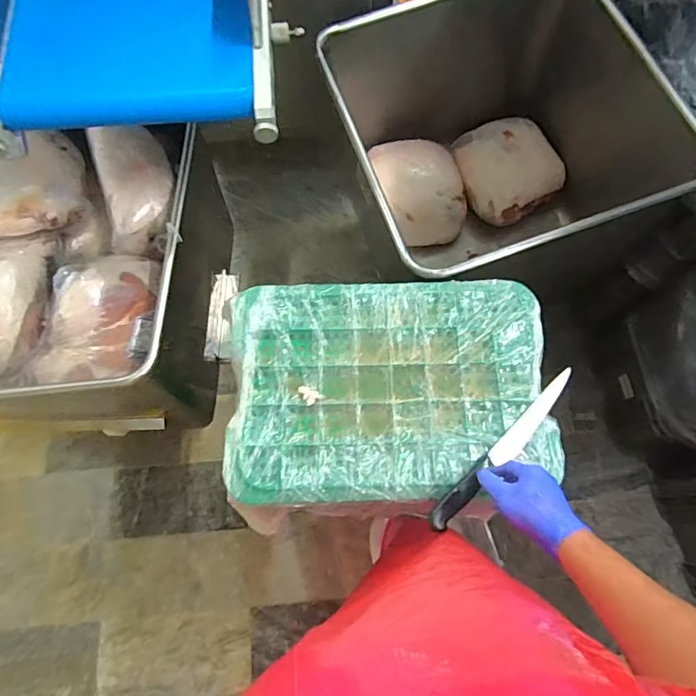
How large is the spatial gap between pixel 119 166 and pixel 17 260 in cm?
27.0

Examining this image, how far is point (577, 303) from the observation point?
1420mm

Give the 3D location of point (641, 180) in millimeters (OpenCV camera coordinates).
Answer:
(719, -410, 1212)

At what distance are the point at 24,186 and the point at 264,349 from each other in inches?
25.32

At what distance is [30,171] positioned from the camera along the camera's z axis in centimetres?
100.5

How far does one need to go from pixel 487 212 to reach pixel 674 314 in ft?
1.793

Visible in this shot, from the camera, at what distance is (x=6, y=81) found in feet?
2.426

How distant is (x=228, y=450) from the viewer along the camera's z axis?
751 mm

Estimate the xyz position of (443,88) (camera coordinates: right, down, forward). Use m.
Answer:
(0.279, -0.755, 1.436)

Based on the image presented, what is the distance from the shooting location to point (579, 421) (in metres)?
1.420

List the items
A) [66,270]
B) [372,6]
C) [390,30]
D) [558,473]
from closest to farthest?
1. [558,473]
2. [66,270]
3. [372,6]
4. [390,30]

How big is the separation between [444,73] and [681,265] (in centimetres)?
81.7

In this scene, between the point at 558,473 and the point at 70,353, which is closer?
the point at 558,473

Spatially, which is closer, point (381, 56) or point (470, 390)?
point (470, 390)

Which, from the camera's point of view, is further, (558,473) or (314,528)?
(314,528)

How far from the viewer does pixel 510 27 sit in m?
1.288

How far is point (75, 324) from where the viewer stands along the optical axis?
0.937 meters

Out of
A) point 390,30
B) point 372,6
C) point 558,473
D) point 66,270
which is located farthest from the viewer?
point 390,30

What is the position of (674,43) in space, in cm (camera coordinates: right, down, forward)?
(76.4, -71.2, 115.4)

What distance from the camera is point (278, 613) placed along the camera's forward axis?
129.6 cm

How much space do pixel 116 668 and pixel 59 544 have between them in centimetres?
35.5

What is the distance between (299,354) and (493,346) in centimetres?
31.9

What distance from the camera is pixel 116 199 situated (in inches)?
38.71
